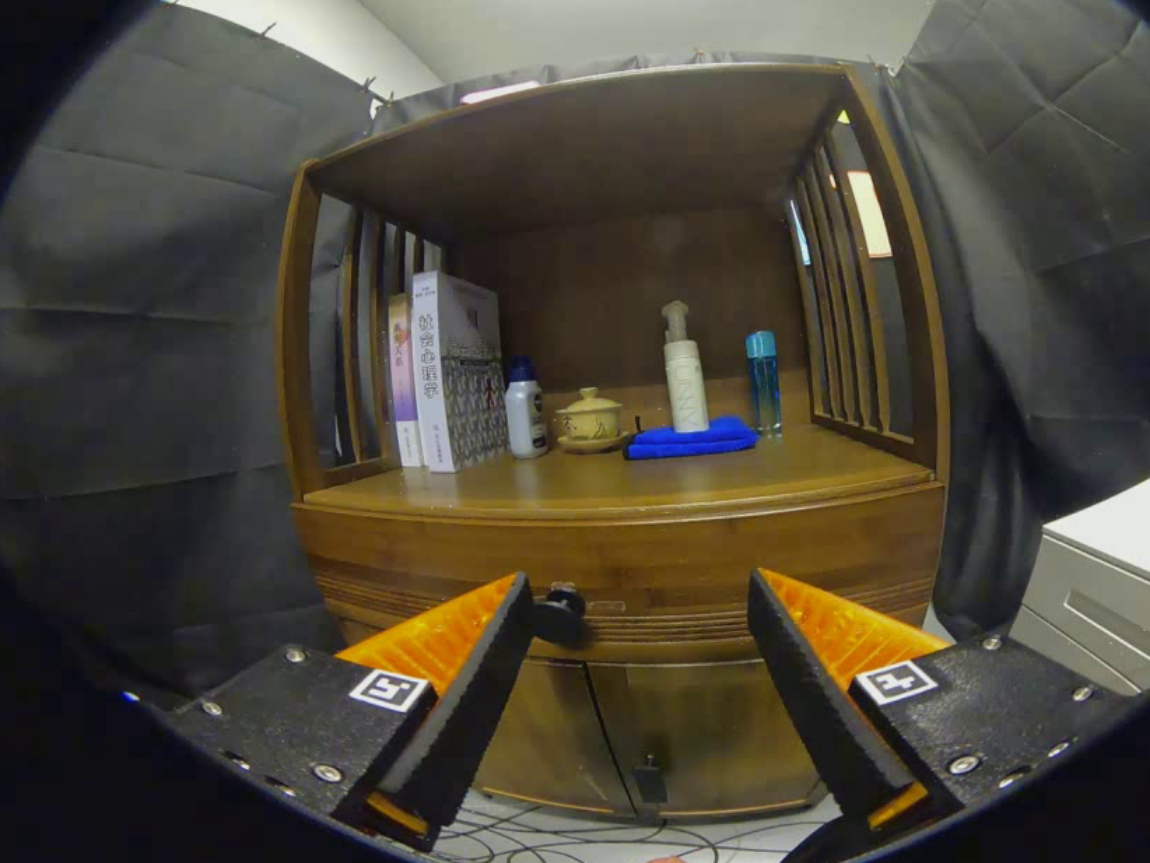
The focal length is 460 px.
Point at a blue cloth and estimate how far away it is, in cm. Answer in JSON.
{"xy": [729, 434], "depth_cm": 45.4}
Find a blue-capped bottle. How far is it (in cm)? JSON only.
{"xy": [761, 343], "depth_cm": 51.3}
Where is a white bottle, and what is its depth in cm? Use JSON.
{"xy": [680, 350], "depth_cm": 54.3}
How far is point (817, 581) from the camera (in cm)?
26.3
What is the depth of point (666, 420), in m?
0.622
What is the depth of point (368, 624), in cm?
30.1
